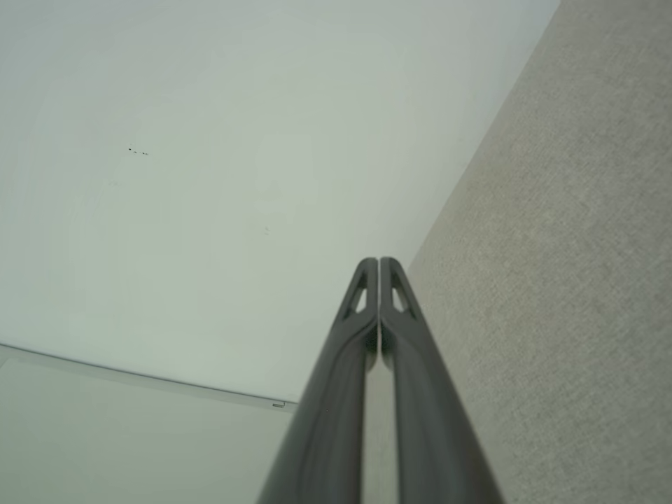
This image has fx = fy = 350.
Range to the spot at pixel (403, 69)?
Answer: 52.2 cm
Find the real distance, not the image one, between the spot at pixel (403, 69) and the spot at pixel (20, 241).
Answer: 94.1 cm
Work out how far the spot at pixel (108, 308) is from the spot at pixel (420, 282).
Answer: 89.3 cm
Compute the depth of the spot at pixel (168, 77) in camera coordinates.
Answer: 58.8 cm
